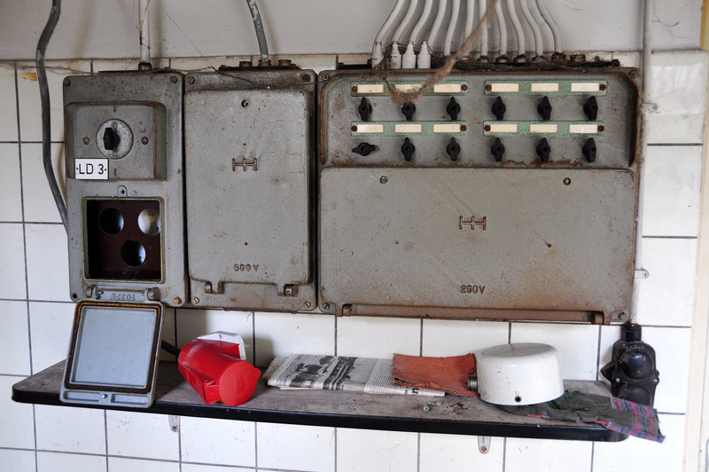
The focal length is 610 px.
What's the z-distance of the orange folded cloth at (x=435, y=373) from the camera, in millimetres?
The orange folded cloth at (x=435, y=373) sits 1085 millimetres from the camera.
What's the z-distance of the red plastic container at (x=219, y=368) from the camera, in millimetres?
The red plastic container at (x=219, y=368) sits 994 millimetres from the camera.
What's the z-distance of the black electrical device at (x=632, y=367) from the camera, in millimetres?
The black electrical device at (x=632, y=367) sits 1050 millimetres from the camera.
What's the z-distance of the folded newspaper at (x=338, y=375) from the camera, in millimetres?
The folded newspaper at (x=338, y=375) sits 1078 millimetres from the camera.
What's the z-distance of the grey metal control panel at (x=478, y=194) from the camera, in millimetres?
The grey metal control panel at (x=478, y=194) sits 972 millimetres from the camera.
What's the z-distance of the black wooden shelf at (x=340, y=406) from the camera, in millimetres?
The black wooden shelf at (x=340, y=406) sits 998 millimetres from the camera.
